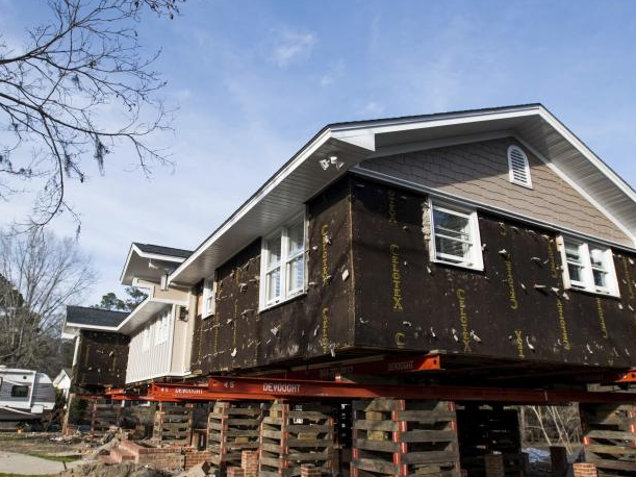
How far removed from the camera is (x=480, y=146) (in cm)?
1081

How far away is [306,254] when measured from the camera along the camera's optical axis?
934 centimetres

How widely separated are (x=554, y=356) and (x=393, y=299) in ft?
12.9

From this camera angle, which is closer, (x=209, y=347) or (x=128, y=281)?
(x=209, y=347)

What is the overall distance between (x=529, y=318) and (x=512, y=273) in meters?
0.88

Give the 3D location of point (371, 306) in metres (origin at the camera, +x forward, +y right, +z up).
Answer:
(7.84, 0.79, -1.03)

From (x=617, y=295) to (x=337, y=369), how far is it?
6806 millimetres

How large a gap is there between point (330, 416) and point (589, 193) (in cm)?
816

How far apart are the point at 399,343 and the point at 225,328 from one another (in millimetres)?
6029

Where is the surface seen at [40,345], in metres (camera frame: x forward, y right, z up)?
(37.63, -20.93, -8.02)

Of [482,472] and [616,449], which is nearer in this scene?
[616,449]

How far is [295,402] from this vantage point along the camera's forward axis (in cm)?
1186

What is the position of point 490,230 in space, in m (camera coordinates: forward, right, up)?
(10.09, 3.28, 0.15)

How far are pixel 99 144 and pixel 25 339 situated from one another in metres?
35.7

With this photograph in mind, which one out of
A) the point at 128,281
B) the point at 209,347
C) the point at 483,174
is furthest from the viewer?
the point at 128,281

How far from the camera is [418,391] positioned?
873 centimetres

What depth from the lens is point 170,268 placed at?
1843cm

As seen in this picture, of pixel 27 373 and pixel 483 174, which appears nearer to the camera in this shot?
pixel 483 174

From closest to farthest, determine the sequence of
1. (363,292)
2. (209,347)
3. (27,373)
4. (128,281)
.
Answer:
(363,292) → (209,347) → (128,281) → (27,373)

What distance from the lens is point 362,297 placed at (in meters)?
7.78

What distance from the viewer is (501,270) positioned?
9843mm

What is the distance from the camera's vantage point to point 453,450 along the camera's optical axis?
865 cm

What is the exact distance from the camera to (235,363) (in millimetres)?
11753
